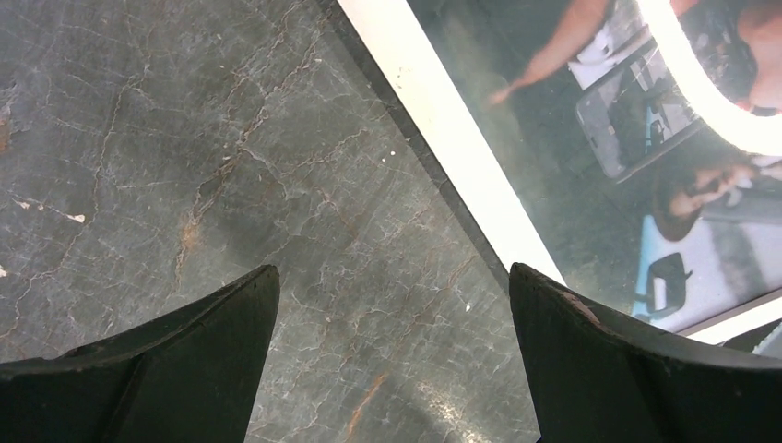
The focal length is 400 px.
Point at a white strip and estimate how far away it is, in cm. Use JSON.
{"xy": [384, 20], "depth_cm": 24.2}
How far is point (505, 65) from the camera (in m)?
0.263
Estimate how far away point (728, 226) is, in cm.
29.8
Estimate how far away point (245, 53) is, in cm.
22.5
